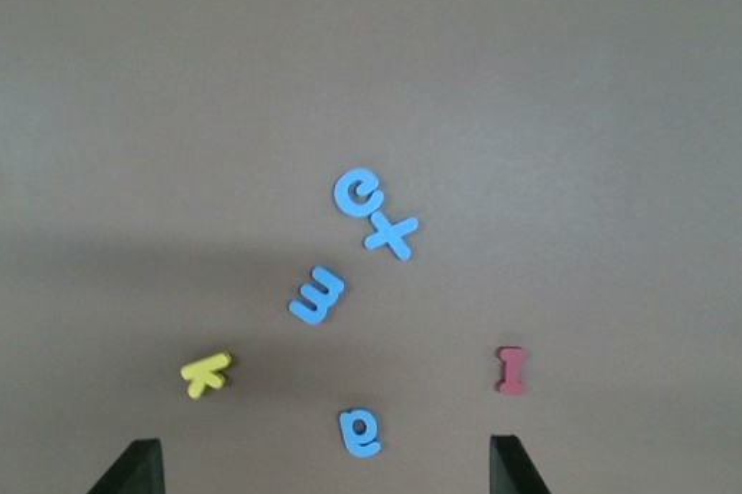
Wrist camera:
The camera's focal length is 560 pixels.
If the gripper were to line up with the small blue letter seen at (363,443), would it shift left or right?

My answer: right.

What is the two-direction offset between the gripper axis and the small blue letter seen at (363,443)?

The gripper should go 12 mm to the right and 100 mm down.

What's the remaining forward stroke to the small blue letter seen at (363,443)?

The small blue letter seen at (363,443): 202 mm.

